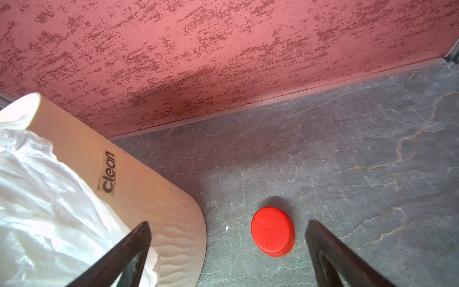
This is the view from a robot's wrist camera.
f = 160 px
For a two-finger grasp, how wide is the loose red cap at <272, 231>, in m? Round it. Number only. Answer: 0.07
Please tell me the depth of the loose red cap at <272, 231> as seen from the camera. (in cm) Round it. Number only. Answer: 26
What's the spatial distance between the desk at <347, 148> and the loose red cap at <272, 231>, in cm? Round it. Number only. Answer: 20
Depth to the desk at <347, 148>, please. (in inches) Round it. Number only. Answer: 12
